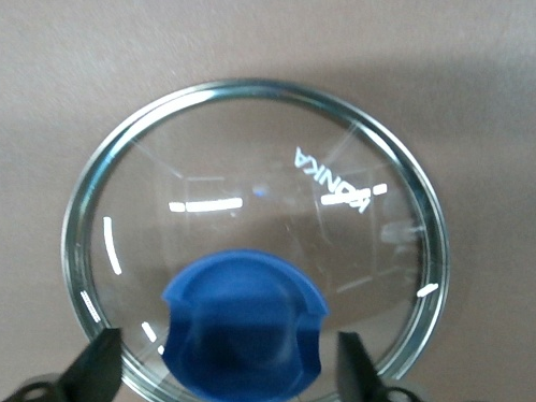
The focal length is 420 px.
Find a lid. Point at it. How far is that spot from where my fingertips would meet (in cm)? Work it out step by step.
Where the fingertips would meet: at (229, 359), depth: about 16.4 cm
Lid: at (250, 219), depth: about 18.9 cm
Forward = object depth - fingertip depth = 18.9 - 16.4 = 2.5 cm
Right of the fingertips: about 0.8 cm
Down from the fingertips: about -5.4 cm
Distance = sqrt(forward^2 + right^2 + down^2) = sqrt(2.5^2 + 0.8^2 + (-5.4)^2) = 6.0 cm
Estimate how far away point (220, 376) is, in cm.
14.8
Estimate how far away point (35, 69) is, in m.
0.178
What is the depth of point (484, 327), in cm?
19.8
